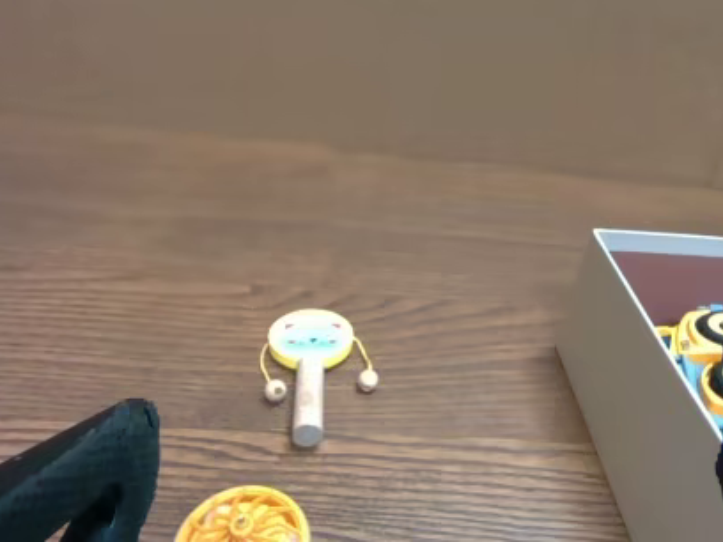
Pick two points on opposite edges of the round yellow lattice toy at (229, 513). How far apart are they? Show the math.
Actual size ≈ 4.4 cm
Edge pixels: (190, 513), (303, 513)
Apparent size = 303 − 190 = 113 px
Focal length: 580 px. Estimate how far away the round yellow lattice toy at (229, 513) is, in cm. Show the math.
Distance from the camera = focal length × actual size / apparent size = 580 × 4.4 / 113 = 22.6 cm
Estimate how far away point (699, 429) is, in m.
0.223
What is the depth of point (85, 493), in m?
0.076
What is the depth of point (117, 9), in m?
0.532
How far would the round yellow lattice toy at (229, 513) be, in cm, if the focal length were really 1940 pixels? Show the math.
Distance from the camera = focal length × actual size / apparent size = 1940 × 4.4 / 113 = 75.5 cm
